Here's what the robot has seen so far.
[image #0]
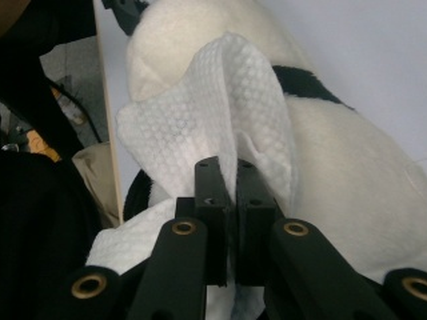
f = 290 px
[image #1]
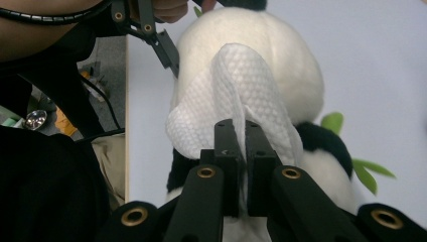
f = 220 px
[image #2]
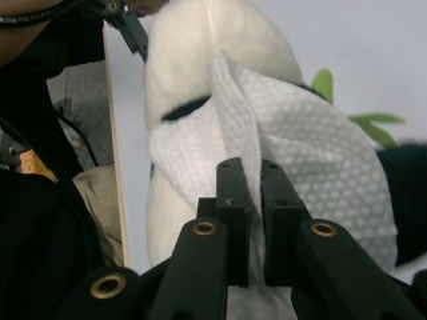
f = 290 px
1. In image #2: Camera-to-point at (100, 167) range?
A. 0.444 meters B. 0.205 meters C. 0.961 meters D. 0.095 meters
A. 0.444 meters
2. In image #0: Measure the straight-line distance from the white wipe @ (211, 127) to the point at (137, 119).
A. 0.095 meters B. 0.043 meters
B. 0.043 meters
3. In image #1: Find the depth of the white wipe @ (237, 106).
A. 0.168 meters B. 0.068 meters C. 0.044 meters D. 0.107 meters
D. 0.107 meters
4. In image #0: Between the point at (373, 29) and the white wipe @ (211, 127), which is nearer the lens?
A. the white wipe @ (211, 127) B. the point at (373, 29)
A. the white wipe @ (211, 127)
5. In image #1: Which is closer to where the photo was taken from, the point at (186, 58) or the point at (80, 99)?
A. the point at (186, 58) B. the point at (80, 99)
A. the point at (186, 58)
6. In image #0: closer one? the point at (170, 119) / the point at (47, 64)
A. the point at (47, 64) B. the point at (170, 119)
B. the point at (170, 119)
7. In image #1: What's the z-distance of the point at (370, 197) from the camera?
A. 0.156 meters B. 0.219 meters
B. 0.219 meters
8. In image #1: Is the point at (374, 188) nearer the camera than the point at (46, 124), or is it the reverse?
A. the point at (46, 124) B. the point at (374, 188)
B. the point at (374, 188)
